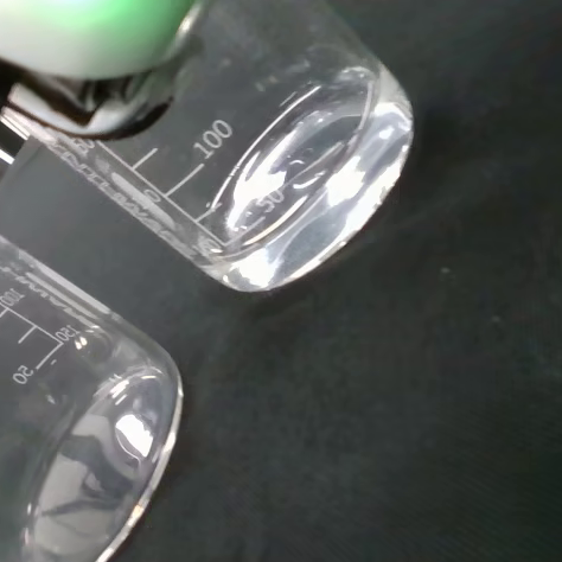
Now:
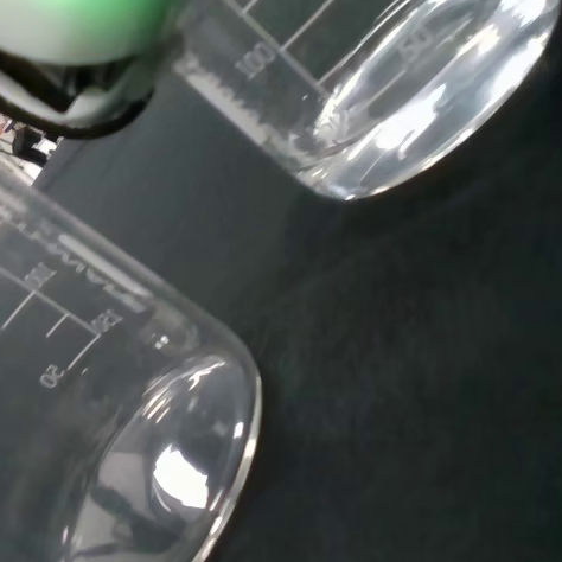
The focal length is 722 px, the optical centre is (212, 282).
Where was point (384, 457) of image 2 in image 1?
[253, 465]
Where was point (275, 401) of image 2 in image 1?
[191, 410]
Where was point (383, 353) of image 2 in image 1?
[266, 384]
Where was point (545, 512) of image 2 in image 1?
[334, 516]
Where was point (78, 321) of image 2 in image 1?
[45, 332]
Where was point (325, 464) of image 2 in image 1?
[216, 465]
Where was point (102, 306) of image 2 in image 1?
[63, 322]
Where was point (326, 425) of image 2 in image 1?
[221, 434]
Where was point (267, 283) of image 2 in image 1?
[200, 306]
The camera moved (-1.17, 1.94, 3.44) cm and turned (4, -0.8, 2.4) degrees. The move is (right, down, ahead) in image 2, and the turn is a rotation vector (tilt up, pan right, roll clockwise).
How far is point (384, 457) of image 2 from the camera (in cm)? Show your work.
Match in image 1: (253, 465)
Lens distortion: small
With the camera's turn undone = (253, 465) rotated by (-4, 0.8, -2.4) degrees = (273, 518)
Parallax in x = 273 - 384 = -111 px
Pixels from centre = 273 - 212 = 61 px
Depth = (focal length * move right - pixels from centre * move ahead) / parallax = (722 * (-1.17) - 61 * 3.44) / (-111) = (-844.74 - 209.84) / (-111) = -1054.58 / (-111) = 9.5 cm
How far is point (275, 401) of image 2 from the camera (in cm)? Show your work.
Match in image 1: (191, 410)
Lens distortion: small
With the camera's turn undone = (191, 410) rotated by (-4, 0.8, -2.4) degrees = (207, 463)
Parallax in x = 207 - 275 = -68 px
Pixels from centre = 207 - 212 = -5 px
Depth = (focal length * move right - pixels from centre * move ahead) / parallax = (722 * (-1.17) - (-5) * 3.44) / (-68) = (-844.74 - (-17.2)) / (-68) = -827.54 / (-68) = 12.2 cm
